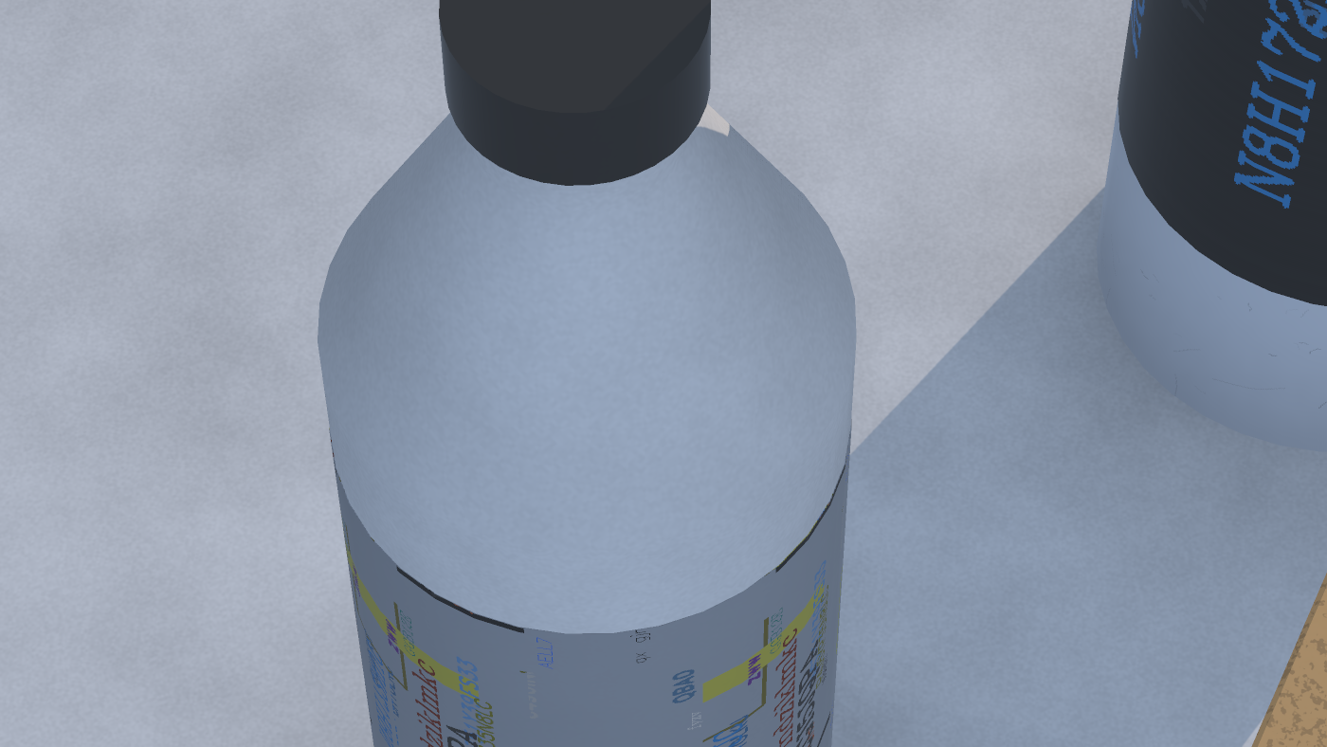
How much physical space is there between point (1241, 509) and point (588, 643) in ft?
0.590

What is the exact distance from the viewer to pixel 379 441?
1.504 ft

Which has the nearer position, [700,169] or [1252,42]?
[700,169]

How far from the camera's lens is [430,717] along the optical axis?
0.503 meters

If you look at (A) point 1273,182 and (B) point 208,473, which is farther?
(B) point 208,473

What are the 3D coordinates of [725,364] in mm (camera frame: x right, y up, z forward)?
(7, 1, 448)

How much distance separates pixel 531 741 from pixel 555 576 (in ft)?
0.138

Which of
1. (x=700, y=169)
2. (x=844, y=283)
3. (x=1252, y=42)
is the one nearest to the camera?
(x=700, y=169)

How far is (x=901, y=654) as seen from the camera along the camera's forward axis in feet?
1.982

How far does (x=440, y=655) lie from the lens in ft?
1.594

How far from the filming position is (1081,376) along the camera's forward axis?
634 mm

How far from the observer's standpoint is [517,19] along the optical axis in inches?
16.59

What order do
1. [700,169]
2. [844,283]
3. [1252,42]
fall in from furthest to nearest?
[1252,42] > [844,283] > [700,169]

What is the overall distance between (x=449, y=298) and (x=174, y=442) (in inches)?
7.58

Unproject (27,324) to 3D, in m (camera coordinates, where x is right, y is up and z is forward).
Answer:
(-0.106, 0.008, 0.641)

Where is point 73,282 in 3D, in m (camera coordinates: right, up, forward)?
(-0.099, 0.015, 0.646)

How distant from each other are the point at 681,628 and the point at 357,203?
199mm

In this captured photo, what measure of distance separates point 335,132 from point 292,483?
7.2 centimetres

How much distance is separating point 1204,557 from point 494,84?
0.761ft

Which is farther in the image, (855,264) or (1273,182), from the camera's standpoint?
(855,264)

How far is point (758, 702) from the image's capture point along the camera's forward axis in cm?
50.0

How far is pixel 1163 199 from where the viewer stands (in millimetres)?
599

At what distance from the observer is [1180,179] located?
59.1 cm
